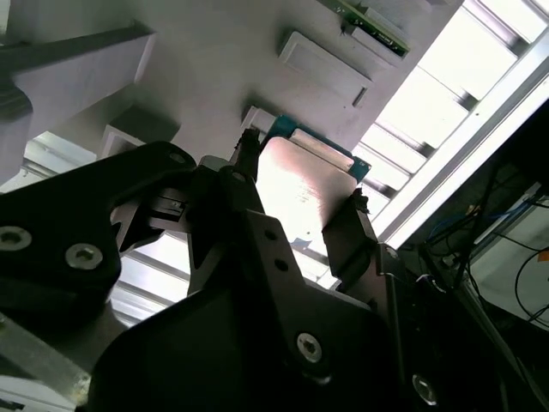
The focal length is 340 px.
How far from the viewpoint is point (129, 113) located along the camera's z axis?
8.36 inches

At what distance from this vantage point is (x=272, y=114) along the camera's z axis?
8.63 inches

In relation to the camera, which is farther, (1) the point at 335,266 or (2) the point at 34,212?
(1) the point at 335,266

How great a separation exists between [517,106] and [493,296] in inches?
53.72

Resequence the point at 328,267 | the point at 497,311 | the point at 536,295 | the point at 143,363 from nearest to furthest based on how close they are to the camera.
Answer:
the point at 143,363 < the point at 328,267 < the point at 536,295 < the point at 497,311

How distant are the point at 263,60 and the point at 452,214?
1.27 m

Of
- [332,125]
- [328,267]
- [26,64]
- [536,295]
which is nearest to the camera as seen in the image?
[26,64]

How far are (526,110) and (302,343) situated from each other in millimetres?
247

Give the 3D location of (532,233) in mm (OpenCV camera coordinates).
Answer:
(880, 97, 1141)

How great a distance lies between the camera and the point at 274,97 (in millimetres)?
214

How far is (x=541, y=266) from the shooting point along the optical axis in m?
1.22

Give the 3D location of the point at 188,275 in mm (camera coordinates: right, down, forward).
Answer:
(-76, 64, 305)

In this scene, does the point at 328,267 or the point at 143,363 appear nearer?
the point at 143,363

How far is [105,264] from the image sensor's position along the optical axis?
0.06m

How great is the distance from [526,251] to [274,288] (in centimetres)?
143.4

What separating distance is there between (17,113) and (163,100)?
0.14 meters

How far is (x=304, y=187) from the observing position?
5.80 inches

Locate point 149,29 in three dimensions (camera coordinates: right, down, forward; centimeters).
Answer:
(-7.1, -10.1, 19.5)

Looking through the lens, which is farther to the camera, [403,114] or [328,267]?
[328,267]

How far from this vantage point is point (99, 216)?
74 millimetres

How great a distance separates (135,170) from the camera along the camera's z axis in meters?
0.09

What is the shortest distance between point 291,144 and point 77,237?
0.09 meters

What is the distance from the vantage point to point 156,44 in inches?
7.85
